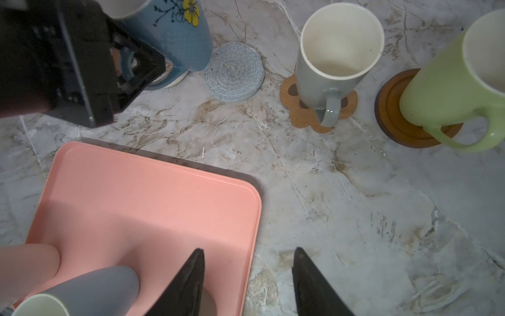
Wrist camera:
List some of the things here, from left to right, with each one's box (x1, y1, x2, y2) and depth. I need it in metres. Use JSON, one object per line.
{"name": "gray mug", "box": [13, 266, 139, 316], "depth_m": 0.224}
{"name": "pink tray", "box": [26, 142, 261, 316], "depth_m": 0.305}
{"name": "blue floral mug", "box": [97, 0, 213, 90], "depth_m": 0.168}
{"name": "round gray coaster", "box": [204, 42, 265, 102], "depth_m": 0.305}
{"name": "brown flower-shaped coaster", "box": [280, 75, 358, 134], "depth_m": 0.277}
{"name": "gray mug", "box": [296, 3, 385, 127], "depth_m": 0.218}
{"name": "round wooden coaster", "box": [375, 69, 463, 148], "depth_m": 0.256}

